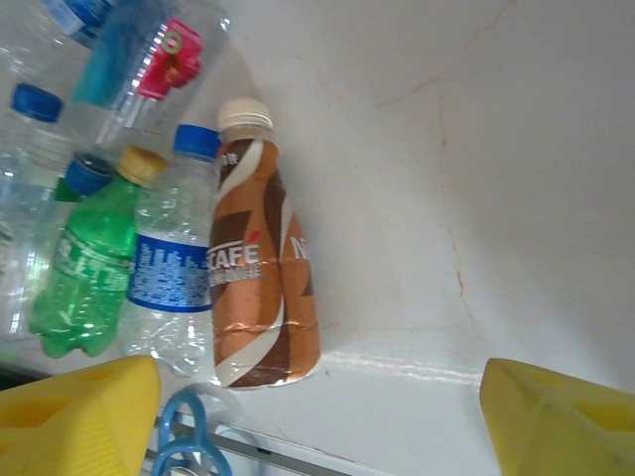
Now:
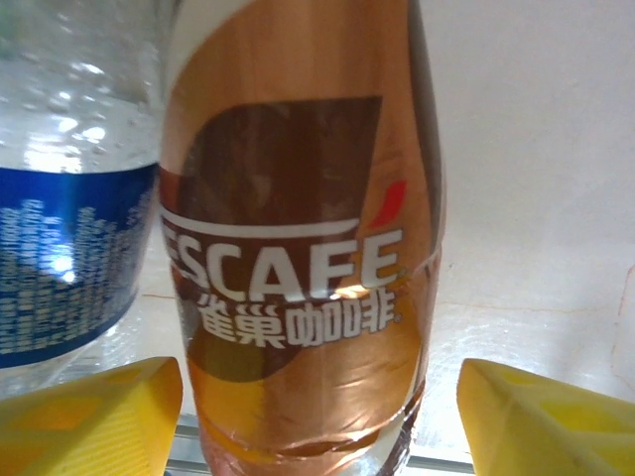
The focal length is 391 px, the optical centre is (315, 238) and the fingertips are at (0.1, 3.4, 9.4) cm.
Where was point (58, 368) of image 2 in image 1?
[174, 320]
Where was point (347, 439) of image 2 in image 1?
[249, 327]
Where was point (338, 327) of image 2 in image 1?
[239, 275]
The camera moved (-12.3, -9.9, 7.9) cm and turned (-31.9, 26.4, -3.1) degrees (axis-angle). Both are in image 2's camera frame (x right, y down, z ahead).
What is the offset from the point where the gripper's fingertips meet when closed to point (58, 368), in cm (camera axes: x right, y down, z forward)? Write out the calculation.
In image 1: (174, 320)
Lens distortion: small
Corrected for the turn = (174, 320) rotated by (31.9, -26.4, 3.1) degrees = (-115, 61)
Parallax in y = 61 - 368 = -307 px
Pixels from centre = 61 - 238 = -177 px
Depth = (focal length * move down - pixels from centre * move ahead) / parallax = (391 * (-9.9) - (-177) * 7.9) / (-307) = (-3870.9 - (-1398.3)) / (-307) = -2472.6 / (-307) = 8.1 cm
Right of the camera = (x - centre x) * depth / focal length = (58 - 315) * 8.1 / 391 = -5.3 cm
Down from the camera = (y - centre y) * depth / focal length = (368 - 238) * 8.1 / 391 = 2.7 cm
From the fingertips = (right, down, depth) - fingertips = (-5.3, 2.7, 8.1) - (0.1, 3.4, 9.4) = (-5.4, -0.7, -1.3) cm
Is that point where the fingertips would close? no
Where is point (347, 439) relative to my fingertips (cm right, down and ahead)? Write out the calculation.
In image 1: (249, 327)
Lens distortion: small
Corrected for the turn = (249, 327) rotated by (31.9, -26.4, 3.1) degrees = (19, 82)
Parallax in y = 82 - 439 = -357 px
Pixels from centre = 82 - 238 = -156 px
Depth = (focal length * move down - pixels from centre * move ahead) / parallax = (391 * (-9.9) - (-156) * 7.9) / (-357) = (-3870.9 - (-1232.4)) / (-357) = -2638.5 / (-357) = 7.4 cm
Right of the camera = (x - centre x) * depth / focal length = (347 - 315) * 7.4 / 391 = 0.6 cm
Down from the camera = (y - centre y) * depth / focal length = (439 - 238) * 7.4 / 391 = 3.8 cm
From the fingertips = (right, down, depth) - fingertips = (0.6, 3.8, 7.4) - (0.1, 3.4, 9.4) = (0.5, 0.4, -2.0) cm
Is that point where the fingertips would close? yes
